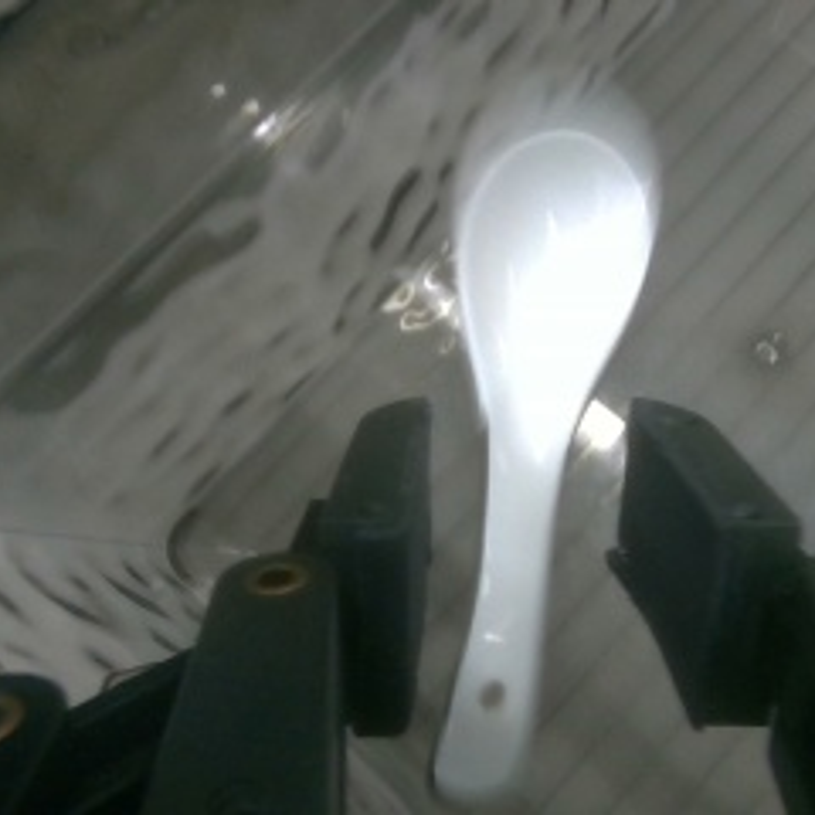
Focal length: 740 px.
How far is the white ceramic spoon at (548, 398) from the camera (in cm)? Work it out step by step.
True span ≈ 14.0 cm
Endpoints: (536, 714), (560, 110)
Span in the image = √((560 − 536)² + (714 − 110)²) = 604 px
Distance from the camera = focal length × true span / span in the image = 740 × 14.0 / 604 = 17.2 cm
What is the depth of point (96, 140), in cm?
13.9
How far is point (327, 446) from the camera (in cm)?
17.2
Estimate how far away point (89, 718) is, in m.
0.062
